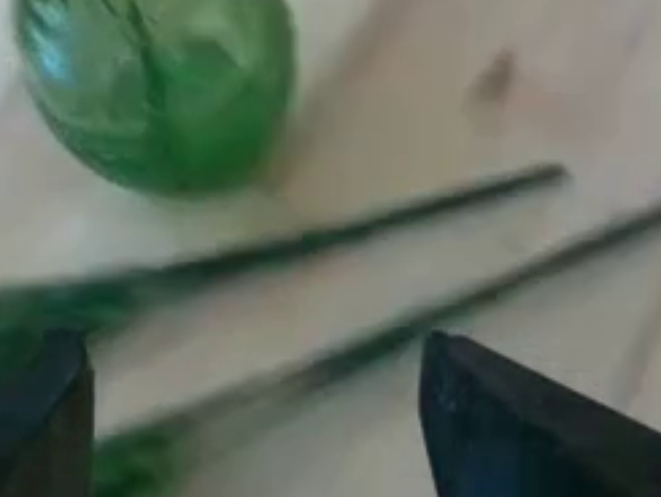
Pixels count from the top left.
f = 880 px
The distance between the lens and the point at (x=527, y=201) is 26.1 centimetres.
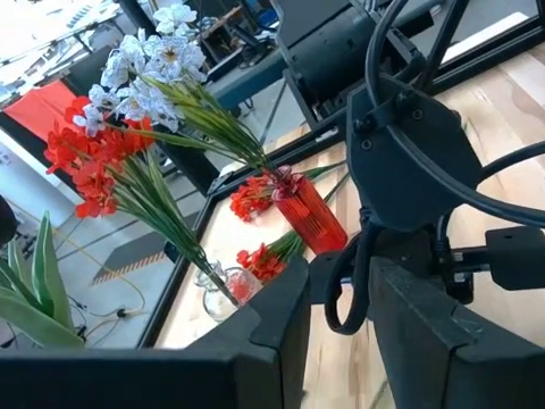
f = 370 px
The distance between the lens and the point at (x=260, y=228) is 65.9 centimetres.
